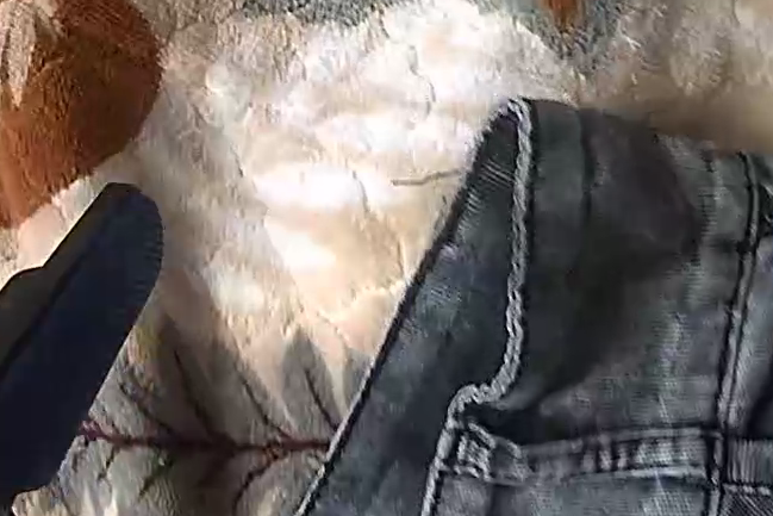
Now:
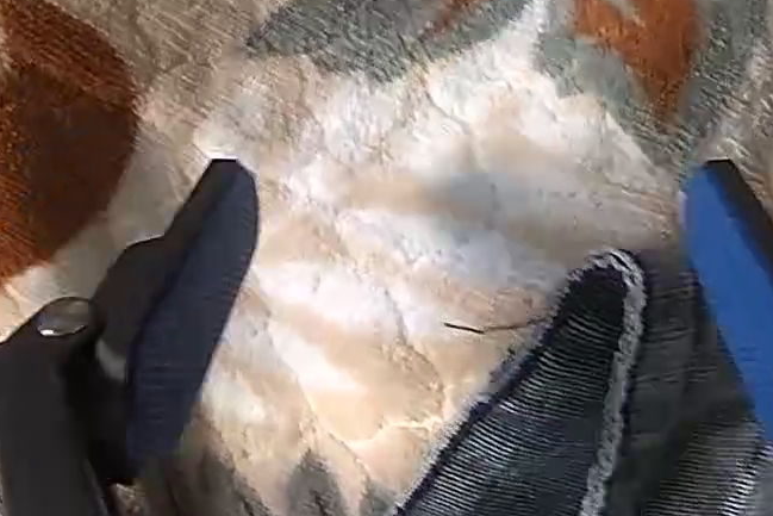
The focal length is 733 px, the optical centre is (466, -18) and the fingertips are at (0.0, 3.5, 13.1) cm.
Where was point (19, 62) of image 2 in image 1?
[68, 26]
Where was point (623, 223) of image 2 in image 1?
[530, 94]
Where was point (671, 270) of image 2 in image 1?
[557, 108]
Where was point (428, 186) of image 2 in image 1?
[384, 92]
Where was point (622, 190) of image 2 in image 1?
[531, 75]
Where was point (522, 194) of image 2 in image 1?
[452, 86]
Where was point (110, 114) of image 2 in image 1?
[138, 65]
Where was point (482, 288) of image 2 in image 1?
[426, 159]
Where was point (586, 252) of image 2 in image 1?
[494, 108]
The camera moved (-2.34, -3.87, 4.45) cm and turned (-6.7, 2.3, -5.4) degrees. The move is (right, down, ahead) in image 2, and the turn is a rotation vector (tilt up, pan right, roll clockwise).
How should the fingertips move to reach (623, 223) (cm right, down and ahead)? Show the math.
Match in image 1: (530, 94)
Lens distortion: large, but it mostly cancels out here
Corrected for the turn = (530, 94) rotated by (6.7, -2.3, 5.4) degrees = (493, 11)
Disparity in y = 11 - 223 = -212 px
Pixels from centre = 11 - (-18) = 29 px
Depth = (focal length · move down - pixels from centre · move ahead) / disparity = (733 · (-3.87) - 29 · 4.45) / (-212) = (-2836.71 - 129.05) / (-212) = -2965.76 / (-212) = 14.0 cm
Right of the camera ≈ 3.2 cm
Down from the camera ≈ 4.9 cm
From the fingertips = (right, down, depth) - fingertips = (3.2, 4.9, 14.0) - (0.0, 3.5, 13.1) = (3.2, 1.4, 0.9) cm
Between the fingers? maybe
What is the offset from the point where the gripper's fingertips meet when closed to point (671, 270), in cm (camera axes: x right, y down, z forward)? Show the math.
Match in image 1: (557, 108)
Lens distortion: too large to triangulate
Depth ≈ 12.0 cm
Right of the camera ≈ 3.7 cm
Down from the camera ≈ 5.1 cm
From the fingertips = (right, down, depth) - fingertips = (3.7, 5.1, 12.0) - (0.0, 3.5, 13.1) = (3.7, 1.6, -1.1) cm
Between the fingers? maybe
